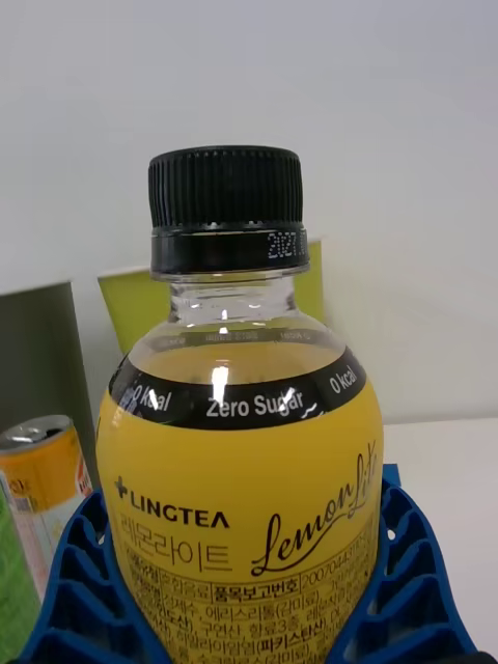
Pixel (52, 471) sits 26 centimetres from the camera.
The distance between the camera and pixel (73, 67) comes out to 44 centimetres.
In the real scene, pixel (406, 472) and pixel (73, 67) are separated by 55 centimetres, point to point.
The camera is separated from pixel (211, 589) by 11 centimetres.
The distance between the lens and pixel (406, 472) is 39 centimetres.
From where the picture was taken, pixel (424, 23) is about 37 centimetres away.
From pixel (211, 589) to pixel (449, 322) it is 41 centimetres.
In camera coordinates, pixel (449, 322) has a depth of 44 centimetres.
